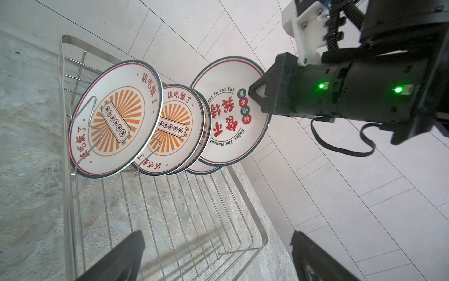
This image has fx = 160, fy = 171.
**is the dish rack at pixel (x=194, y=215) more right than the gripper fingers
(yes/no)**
no

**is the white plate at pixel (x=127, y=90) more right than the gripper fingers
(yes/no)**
no

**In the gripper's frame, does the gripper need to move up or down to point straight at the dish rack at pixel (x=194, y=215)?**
Down.

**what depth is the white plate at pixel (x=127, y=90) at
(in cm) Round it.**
26 centimeters.

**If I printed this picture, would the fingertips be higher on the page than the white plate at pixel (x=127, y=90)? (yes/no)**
No.

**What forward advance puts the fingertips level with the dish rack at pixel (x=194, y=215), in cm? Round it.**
21 centimeters.

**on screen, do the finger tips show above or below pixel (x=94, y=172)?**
Below.

